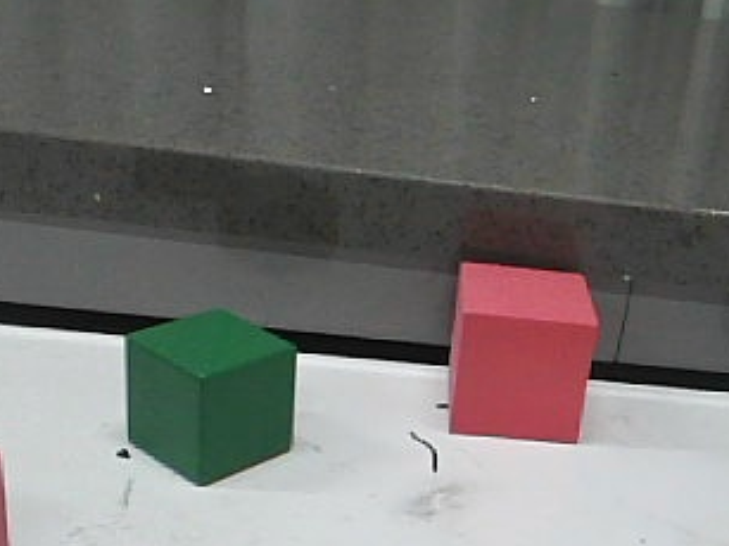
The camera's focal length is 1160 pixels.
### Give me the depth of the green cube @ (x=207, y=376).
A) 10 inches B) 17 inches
B

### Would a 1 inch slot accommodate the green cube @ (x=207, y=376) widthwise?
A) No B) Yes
A

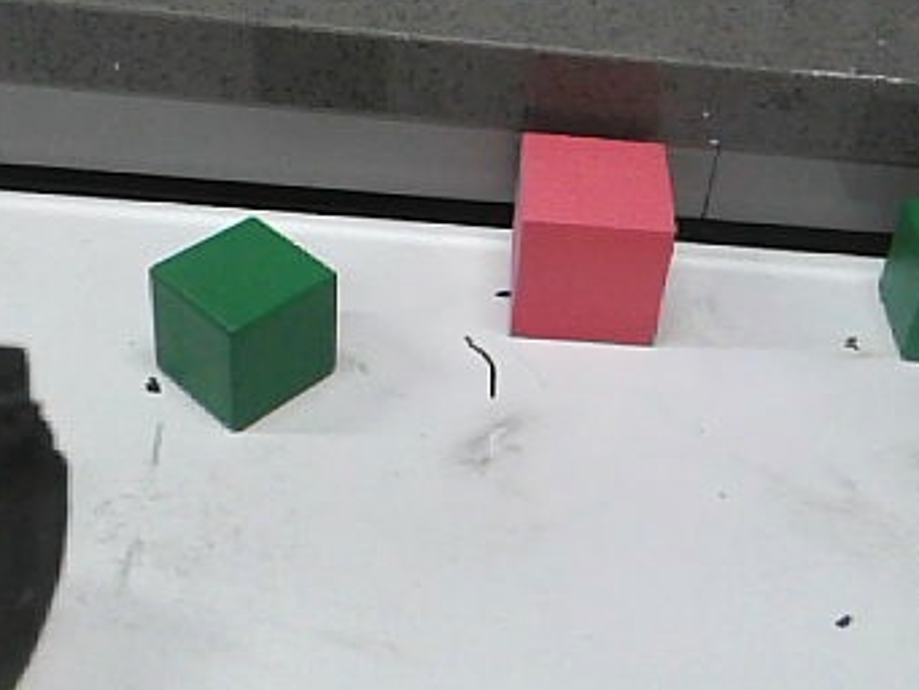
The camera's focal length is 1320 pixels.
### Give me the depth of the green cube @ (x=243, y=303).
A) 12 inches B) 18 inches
B

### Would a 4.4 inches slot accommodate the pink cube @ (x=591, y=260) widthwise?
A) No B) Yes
B

